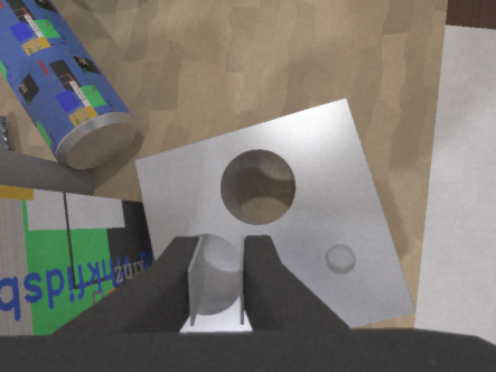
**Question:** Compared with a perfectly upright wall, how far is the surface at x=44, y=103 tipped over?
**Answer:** 78 deg

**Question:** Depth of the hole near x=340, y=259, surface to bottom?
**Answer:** 5 mm

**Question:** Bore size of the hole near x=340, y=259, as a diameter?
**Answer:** 14 mm

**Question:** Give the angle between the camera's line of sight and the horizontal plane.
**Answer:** 79 deg

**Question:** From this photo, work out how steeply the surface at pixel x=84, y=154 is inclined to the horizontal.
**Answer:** 90 deg

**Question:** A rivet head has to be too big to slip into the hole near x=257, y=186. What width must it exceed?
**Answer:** 39 mm

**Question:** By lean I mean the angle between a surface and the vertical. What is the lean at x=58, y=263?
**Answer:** 0 deg

